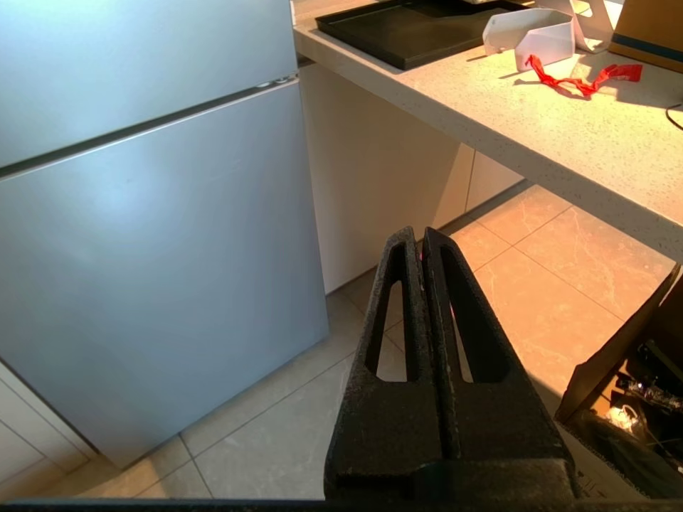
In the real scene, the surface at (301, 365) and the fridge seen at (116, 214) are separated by 693 mm, point to point.
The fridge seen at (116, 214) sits 759 mm from the camera.
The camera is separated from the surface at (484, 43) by 704 mm.
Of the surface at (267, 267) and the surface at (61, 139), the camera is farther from the surface at (267, 267).
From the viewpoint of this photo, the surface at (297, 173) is 934 mm away.
